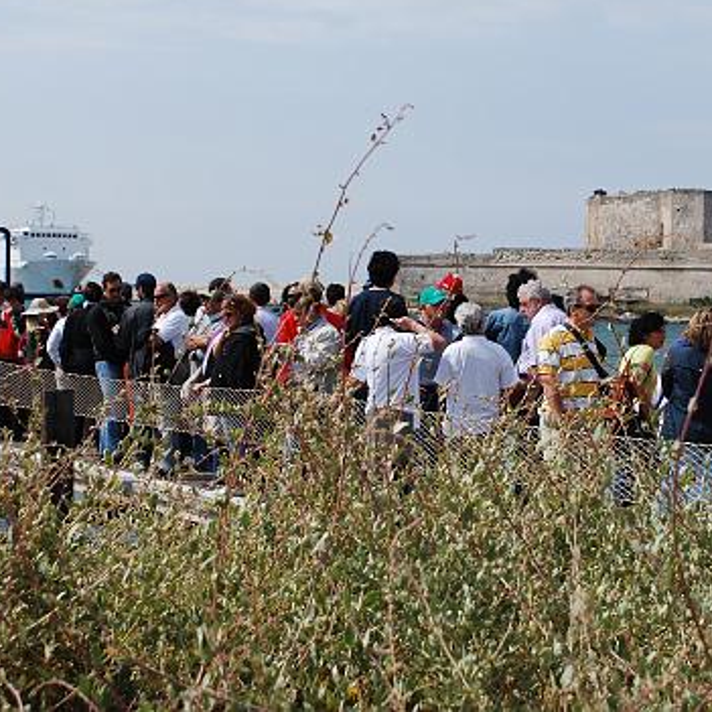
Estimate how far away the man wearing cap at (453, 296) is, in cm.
1431.3
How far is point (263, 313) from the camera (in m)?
18.15
